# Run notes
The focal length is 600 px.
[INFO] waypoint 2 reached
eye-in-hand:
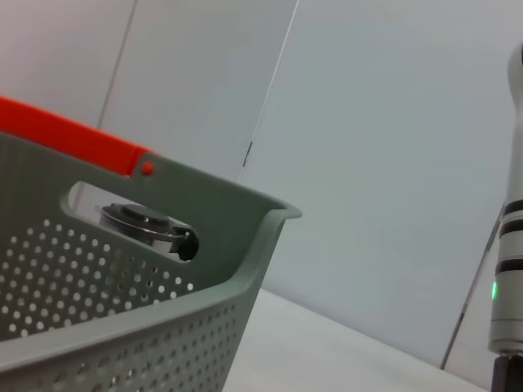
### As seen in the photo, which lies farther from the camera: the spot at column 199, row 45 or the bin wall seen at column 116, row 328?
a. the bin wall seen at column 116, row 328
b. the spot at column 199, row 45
b

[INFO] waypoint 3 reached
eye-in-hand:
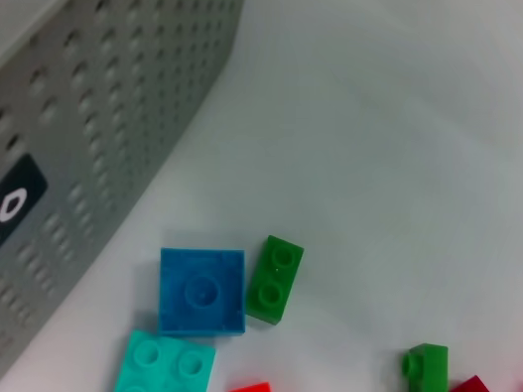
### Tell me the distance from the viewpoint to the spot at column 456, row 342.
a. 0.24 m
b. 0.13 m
a

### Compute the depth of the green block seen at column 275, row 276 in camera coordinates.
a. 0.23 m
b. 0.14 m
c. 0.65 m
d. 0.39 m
a

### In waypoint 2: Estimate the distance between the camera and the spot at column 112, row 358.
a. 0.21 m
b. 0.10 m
a

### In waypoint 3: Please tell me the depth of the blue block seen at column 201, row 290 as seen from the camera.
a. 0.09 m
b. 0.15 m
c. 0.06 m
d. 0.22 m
d

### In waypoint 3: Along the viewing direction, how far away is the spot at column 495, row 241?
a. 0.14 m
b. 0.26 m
b

